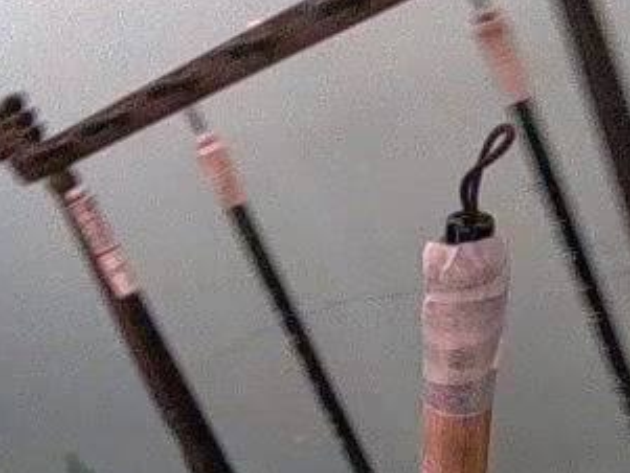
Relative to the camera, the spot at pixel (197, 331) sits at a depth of 0.650 meters.
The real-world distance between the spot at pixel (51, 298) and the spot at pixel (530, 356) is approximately 0.445 meters.
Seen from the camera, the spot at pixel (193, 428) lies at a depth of 0.377 meters.
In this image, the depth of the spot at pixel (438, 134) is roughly 0.456 meters.
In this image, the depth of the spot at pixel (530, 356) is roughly 0.481 meters.
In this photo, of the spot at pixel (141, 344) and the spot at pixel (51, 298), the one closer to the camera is the spot at pixel (141, 344).
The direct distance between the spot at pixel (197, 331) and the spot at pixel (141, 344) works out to 0.279 meters.
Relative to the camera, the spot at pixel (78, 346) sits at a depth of 0.754 meters.
